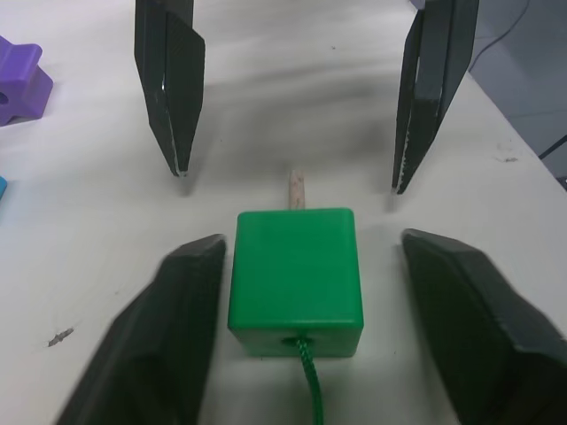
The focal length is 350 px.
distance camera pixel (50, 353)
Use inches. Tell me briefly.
Pixel (50, 353) sits 3.9 inches from the camera.
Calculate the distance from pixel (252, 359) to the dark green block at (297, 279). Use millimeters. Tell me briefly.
The dark green block at (297, 279) lies at a distance from pixel (252, 359) of about 29 millimeters.
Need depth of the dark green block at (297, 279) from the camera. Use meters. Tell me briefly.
The dark green block at (297, 279) has a depth from the camera of 0.076 meters.
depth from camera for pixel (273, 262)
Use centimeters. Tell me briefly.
The distance between the lens and pixel (273, 262) is 7.7 centimeters.
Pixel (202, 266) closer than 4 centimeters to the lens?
No.
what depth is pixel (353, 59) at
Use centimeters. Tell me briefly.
From the viewpoint of this photo, pixel (353, 59) is 16.7 centimeters away.
